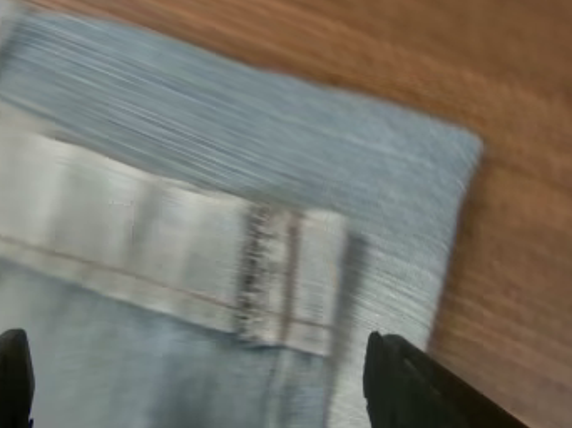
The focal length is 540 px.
Q1. Point to the shorts, then give the depth in inches. Write "can't see it" for anything that's not in the picture.
A1. (99,126), 7 inches

